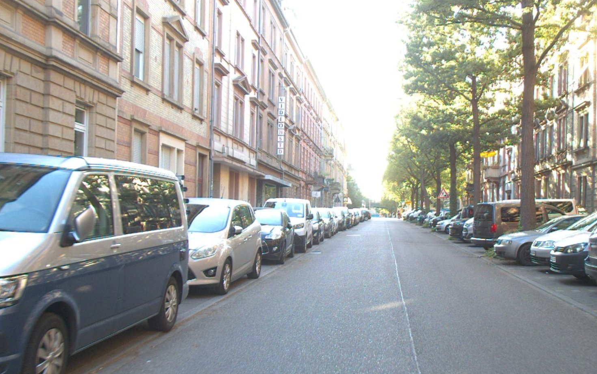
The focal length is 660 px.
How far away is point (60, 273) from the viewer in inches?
211

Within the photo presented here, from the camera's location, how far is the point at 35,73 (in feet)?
50.9

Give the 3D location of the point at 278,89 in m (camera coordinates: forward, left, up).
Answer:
(49.66, 1.51, 6.93)

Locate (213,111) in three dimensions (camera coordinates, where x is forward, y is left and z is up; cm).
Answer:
(3101, 396, 337)

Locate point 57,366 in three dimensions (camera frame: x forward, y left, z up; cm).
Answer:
(525, 190, -135)

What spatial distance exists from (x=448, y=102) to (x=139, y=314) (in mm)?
40384

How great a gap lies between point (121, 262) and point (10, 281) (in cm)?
173

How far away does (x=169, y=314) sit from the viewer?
8.11 meters

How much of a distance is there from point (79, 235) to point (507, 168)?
60.2 m

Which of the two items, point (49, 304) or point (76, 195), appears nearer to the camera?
point (49, 304)

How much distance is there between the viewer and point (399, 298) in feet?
37.4

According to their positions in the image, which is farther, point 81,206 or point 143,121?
point 143,121

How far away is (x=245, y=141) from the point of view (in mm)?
38167

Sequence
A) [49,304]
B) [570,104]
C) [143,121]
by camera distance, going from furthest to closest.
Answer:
[570,104] → [143,121] → [49,304]

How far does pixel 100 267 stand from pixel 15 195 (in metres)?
1.54

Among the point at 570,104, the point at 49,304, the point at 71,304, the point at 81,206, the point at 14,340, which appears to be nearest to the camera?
the point at 14,340

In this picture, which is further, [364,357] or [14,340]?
[364,357]

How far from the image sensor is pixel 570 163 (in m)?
40.6

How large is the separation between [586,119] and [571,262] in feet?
90.4

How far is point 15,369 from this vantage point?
15.8 ft

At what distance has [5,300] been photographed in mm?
4907

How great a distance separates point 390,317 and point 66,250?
5.26 m

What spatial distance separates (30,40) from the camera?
15.3m
